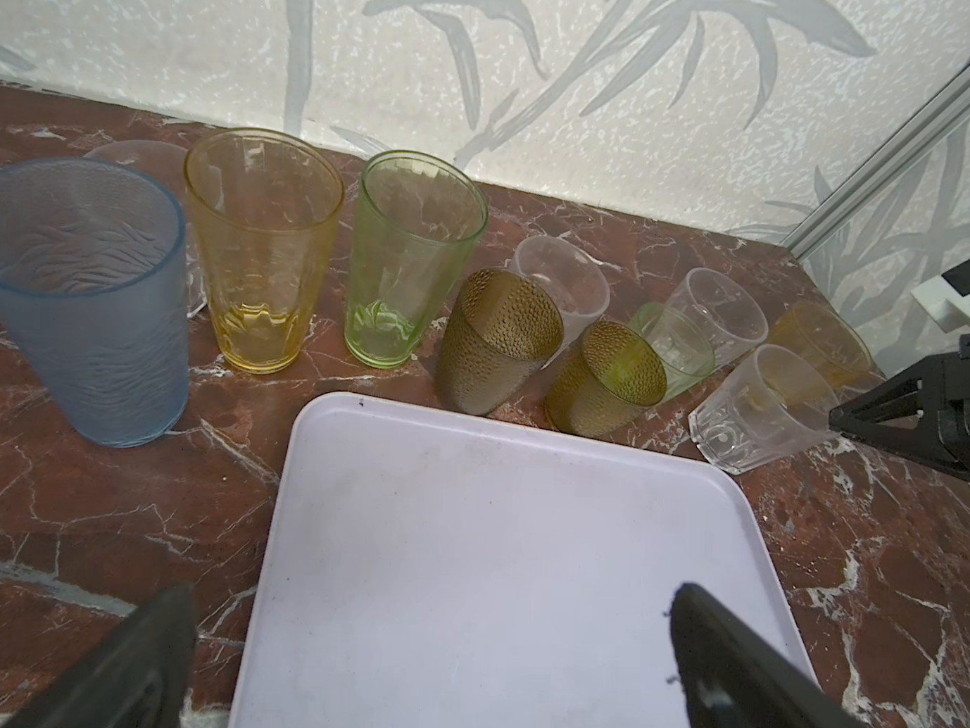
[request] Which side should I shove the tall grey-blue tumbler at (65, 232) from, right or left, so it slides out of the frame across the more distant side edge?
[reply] Left
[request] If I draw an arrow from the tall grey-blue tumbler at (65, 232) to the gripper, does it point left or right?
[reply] Right
